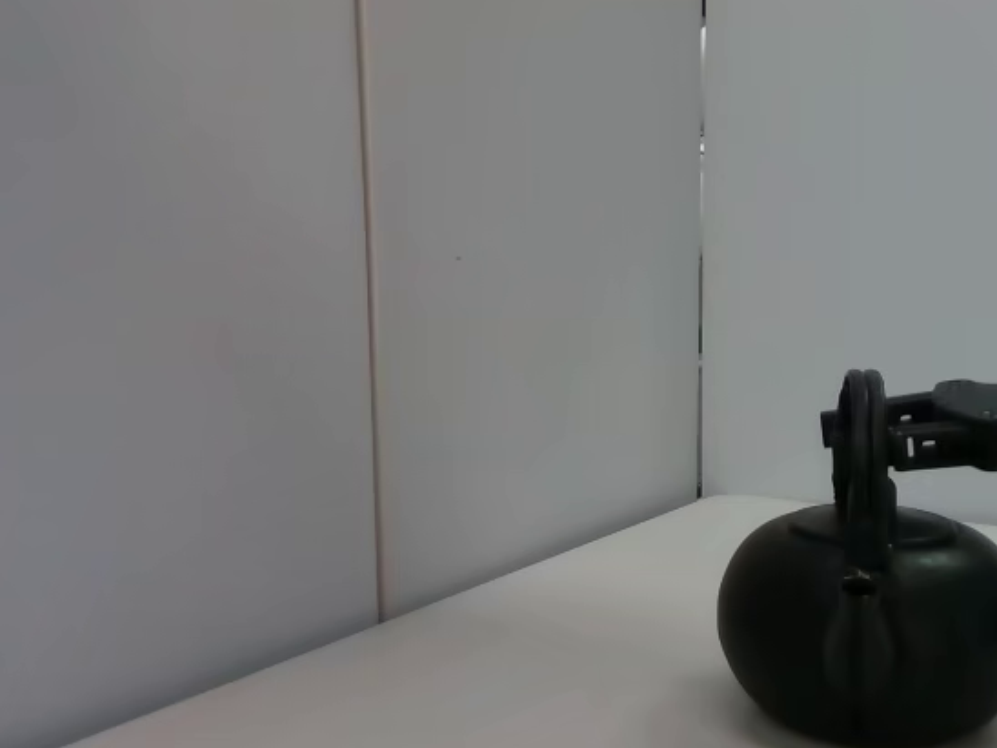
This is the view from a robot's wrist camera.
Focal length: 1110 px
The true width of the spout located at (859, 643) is 24 mm.
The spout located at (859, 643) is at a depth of 441 mm.
